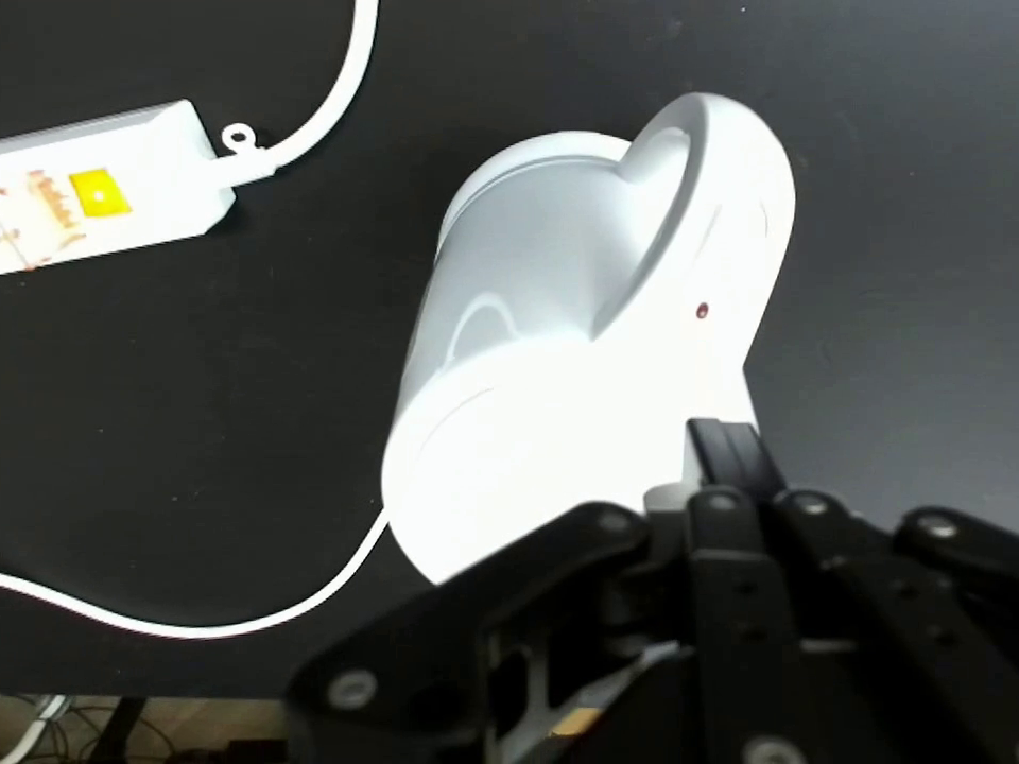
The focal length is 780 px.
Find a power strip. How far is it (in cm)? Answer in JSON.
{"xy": [62, 194], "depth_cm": 33.2}
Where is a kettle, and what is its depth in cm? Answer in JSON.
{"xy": [614, 237], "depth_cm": 26.0}
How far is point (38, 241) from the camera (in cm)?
34.0
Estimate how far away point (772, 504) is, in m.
0.130
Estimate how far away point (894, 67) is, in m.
0.341
